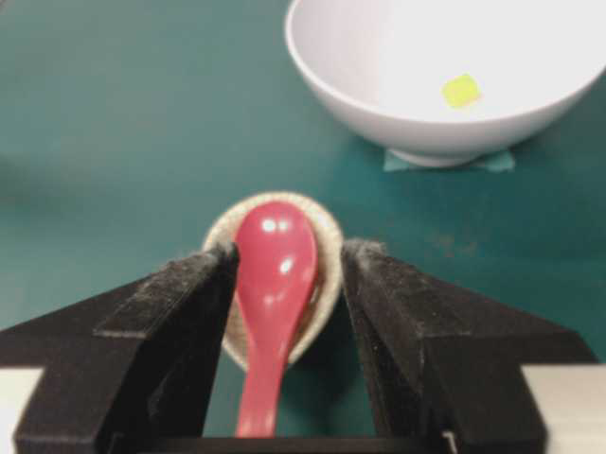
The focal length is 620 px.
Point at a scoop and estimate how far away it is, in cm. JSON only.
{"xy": [275, 236], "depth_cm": 27.1}
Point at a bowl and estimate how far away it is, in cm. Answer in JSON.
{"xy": [377, 61], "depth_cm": 34.8}
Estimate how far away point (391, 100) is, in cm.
33.9
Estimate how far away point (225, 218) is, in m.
0.283
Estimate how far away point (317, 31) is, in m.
0.322
